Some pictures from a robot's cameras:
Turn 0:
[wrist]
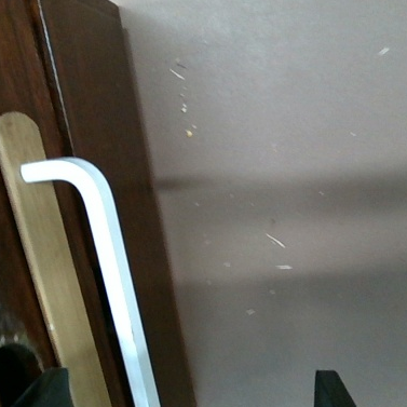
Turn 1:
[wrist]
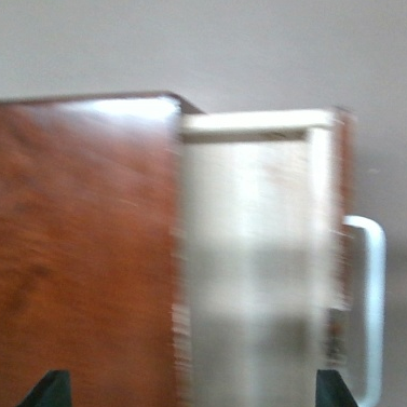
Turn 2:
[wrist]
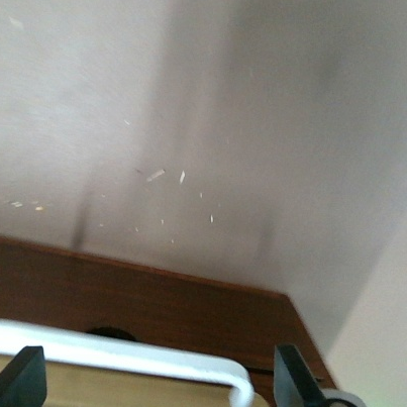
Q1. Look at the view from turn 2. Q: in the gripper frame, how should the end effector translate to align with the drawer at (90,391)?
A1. 4.1 centimetres to the left / 3.9 centimetres down

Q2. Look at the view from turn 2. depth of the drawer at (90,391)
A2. 21.2 centimetres

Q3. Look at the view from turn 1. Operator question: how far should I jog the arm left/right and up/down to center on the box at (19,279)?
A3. 13.0 centimetres to the left / 1.5 centimetres up

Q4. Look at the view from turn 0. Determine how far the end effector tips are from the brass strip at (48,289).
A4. 7.2 centimetres

